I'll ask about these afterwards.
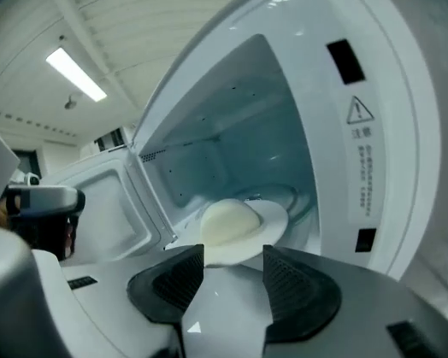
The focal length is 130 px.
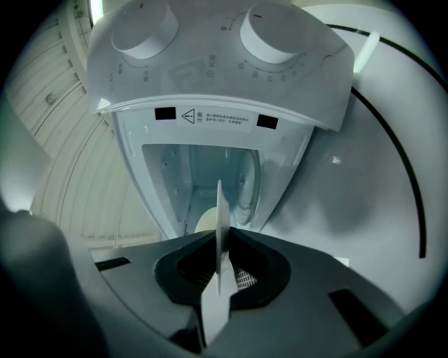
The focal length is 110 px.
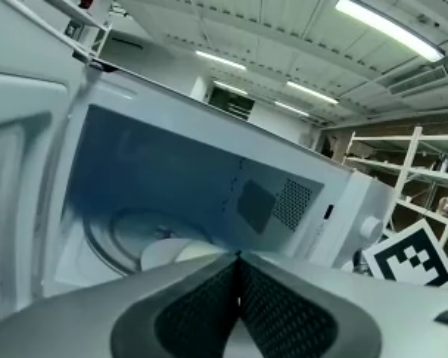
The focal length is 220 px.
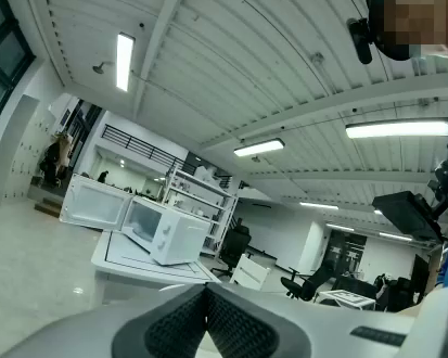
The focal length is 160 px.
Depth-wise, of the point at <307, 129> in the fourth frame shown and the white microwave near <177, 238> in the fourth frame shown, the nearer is the white microwave near <177, 238> in the fourth frame shown.
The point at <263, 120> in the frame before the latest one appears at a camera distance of 452.8 cm.
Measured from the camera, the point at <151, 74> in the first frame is 194.2 cm away.
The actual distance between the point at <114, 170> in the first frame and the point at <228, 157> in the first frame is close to 28.7 cm.
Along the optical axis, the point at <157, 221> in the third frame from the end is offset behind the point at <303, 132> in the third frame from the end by 9.3 cm.
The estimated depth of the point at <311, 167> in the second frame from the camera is 12.5 cm.
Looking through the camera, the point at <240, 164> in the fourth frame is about 496.9 cm away.
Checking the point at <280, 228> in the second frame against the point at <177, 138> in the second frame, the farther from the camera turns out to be the point at <280, 228> in the second frame.
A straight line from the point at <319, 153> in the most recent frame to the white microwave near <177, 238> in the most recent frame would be 325.9 cm long.
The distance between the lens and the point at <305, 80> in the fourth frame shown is 180.1 cm.
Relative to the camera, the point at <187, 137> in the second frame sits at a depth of 10.9 cm.
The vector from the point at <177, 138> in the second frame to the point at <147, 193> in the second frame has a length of 10.9 cm.
